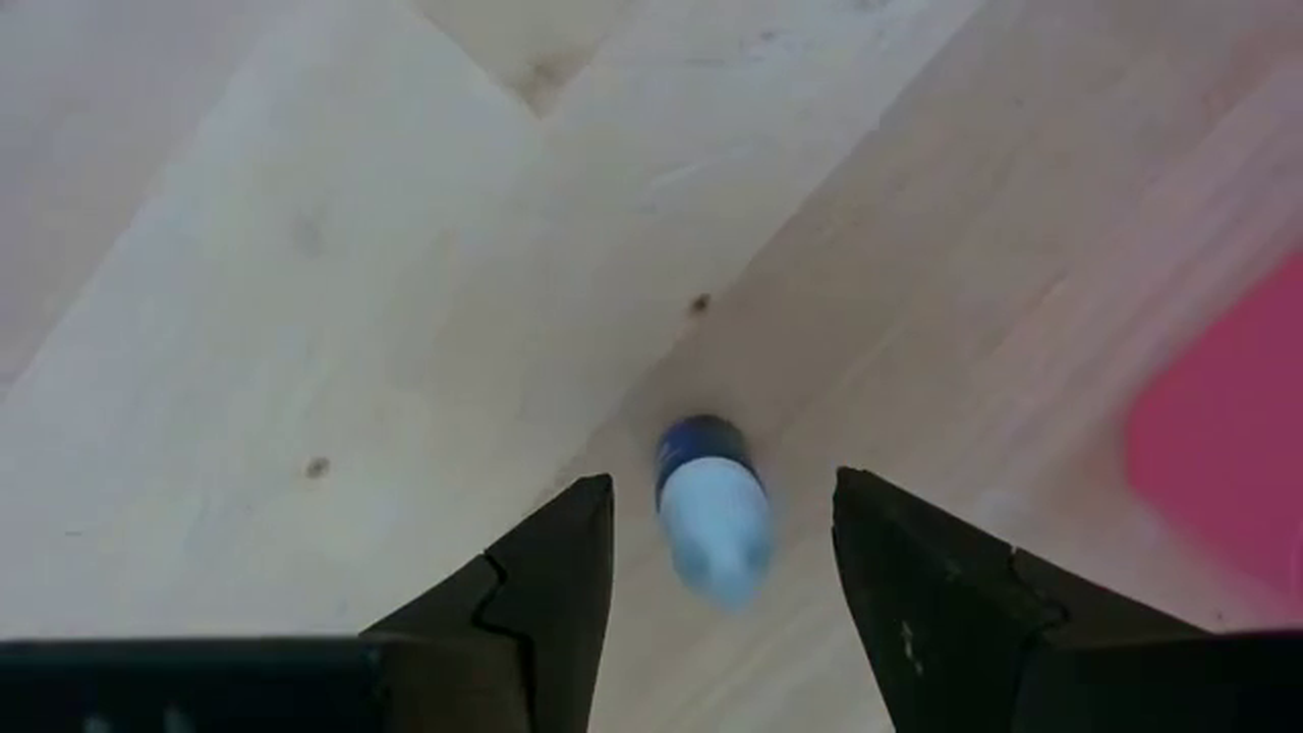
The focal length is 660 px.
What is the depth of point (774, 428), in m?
0.13
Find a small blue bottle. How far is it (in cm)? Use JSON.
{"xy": [709, 508], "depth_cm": 9.7}
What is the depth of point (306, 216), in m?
0.12
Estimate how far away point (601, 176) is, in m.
0.12
